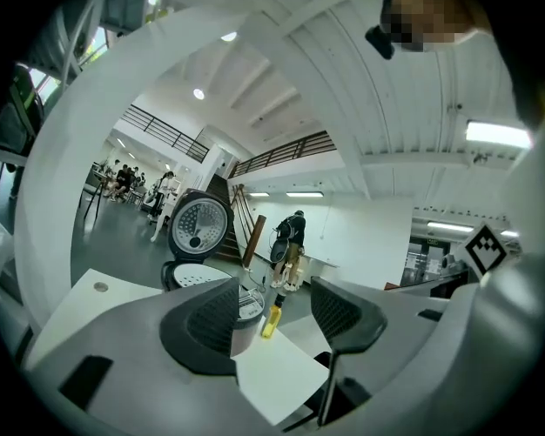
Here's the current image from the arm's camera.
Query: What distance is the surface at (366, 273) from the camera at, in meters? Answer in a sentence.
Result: The camera sees the surface at (366, 273) at a depth of 2.20m.
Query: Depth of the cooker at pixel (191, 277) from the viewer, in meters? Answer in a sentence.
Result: The cooker at pixel (191, 277) has a depth from the camera of 0.42m.
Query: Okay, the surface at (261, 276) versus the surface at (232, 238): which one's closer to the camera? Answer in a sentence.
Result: Comparing the surface at (261, 276) with the surface at (232, 238), the nearer to the camera is the surface at (261, 276).
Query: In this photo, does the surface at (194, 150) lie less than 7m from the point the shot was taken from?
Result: Yes
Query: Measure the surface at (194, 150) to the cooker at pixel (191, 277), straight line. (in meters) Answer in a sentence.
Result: Between the surface at (194, 150) and the cooker at pixel (191, 277), the distance is 6.12m.
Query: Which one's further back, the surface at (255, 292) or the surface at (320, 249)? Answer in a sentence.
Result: Between the surface at (255, 292) and the surface at (320, 249), the greater distance from the camera belongs to the surface at (320, 249).
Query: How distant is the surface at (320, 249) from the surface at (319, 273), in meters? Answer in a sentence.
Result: The 3D distance between the surface at (319, 273) and the surface at (320, 249) comes to 0.60m.
